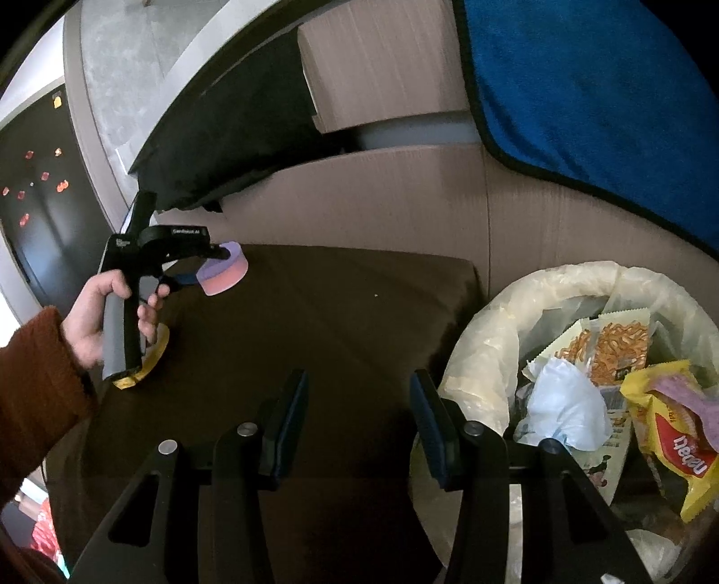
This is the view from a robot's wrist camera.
(1) Give me the direct distance from the point at [581, 179] to the point at [285, 90]. Report lengths in centimeters. Number only.
Solution: 27
(2) Give me the direct distance from the point at [406, 191] to the point at [243, 113]. Report lengths in centimeters. Number only.
Solution: 21
(3) Give me the direct distance from the point at [523, 345] to the point at [485, 420]. Report lengths in centimeters. Number only.
Solution: 9
(4) Looking at this photo, what's the depth of the point at [485, 420] (centimeters)? Number only.
Solution: 11
(5) Has the point at [523, 345] got more than 40 cm of space between it and the camera? Answer yes or no.
Solution: no
(6) From the camera, how far is the point at [581, 179] (centimeters)? Number only.
Solution: 14
(7) Depth to the point at [285, 90], please. Report lengths in centimeters. Number only.
Solution: 21
